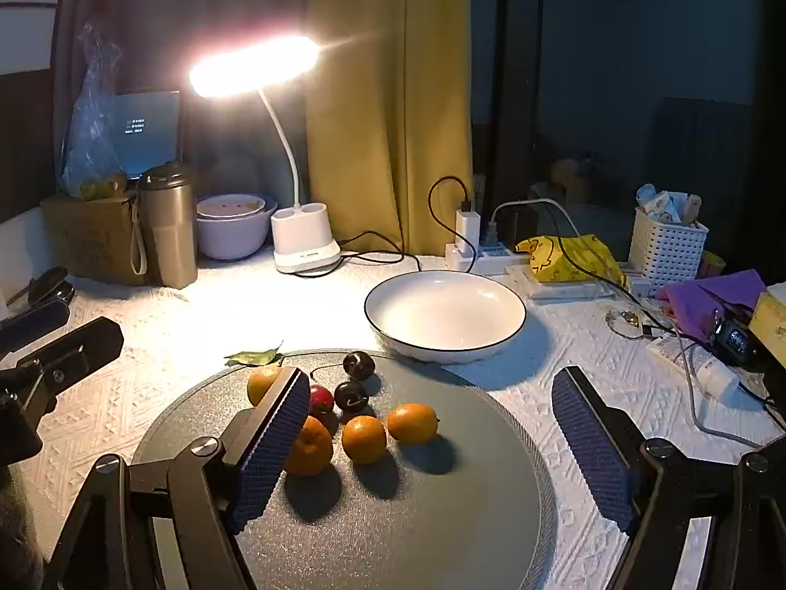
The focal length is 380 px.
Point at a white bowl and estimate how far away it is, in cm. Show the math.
Location: (440, 314)
Edge pixels: (366, 316), (526, 316)
Size in pixels = 526 − 366 = 160 px
Actual size ≈ 17.3 cm
Distance = focal length × actual size ÷ size in pixels = 380 × 17.3 ÷ 160 = 41.1 cm
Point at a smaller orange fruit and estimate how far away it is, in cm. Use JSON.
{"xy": [365, 440], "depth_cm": 23.2}
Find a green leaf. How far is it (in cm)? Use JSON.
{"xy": [244, 358], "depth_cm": 33.6}
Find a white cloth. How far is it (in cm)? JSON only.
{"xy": [179, 336], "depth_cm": 35.2}
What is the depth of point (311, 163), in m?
0.562
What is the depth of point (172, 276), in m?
0.434
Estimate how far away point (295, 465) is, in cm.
21.0
